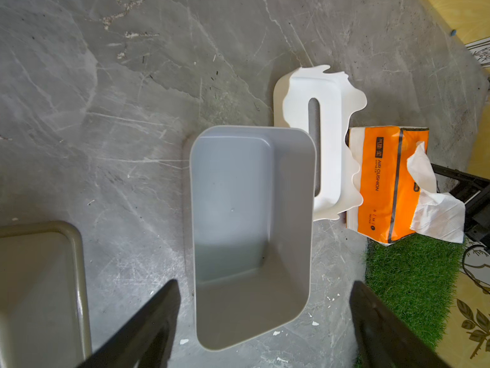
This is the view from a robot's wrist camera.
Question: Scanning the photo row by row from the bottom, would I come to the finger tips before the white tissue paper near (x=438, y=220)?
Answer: Yep

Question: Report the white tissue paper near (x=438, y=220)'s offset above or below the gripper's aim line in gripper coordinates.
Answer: Down by 103 mm

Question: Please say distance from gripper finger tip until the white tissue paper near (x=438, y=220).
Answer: 321 mm

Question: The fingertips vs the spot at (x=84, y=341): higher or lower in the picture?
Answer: Higher

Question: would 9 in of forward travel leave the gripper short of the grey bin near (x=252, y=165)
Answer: Nope

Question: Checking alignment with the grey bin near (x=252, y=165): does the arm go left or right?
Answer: Left

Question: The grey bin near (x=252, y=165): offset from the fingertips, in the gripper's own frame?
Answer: Left by 11 mm, down by 29 mm, forward by 190 mm

